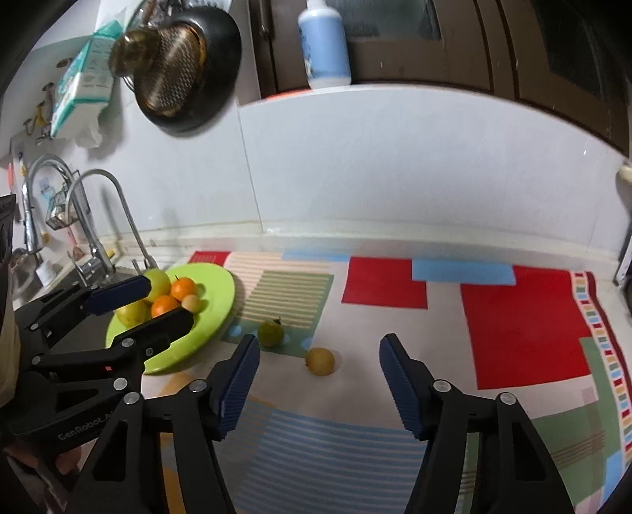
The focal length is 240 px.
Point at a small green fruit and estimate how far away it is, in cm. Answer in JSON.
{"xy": [271, 333], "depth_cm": 23.5}
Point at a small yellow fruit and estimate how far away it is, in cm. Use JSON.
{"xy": [320, 361], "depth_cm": 20.1}
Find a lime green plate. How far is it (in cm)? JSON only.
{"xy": [215, 301], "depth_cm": 29.9}
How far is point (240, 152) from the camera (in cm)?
31.3
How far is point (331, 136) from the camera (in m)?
0.273
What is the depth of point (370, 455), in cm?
14.3
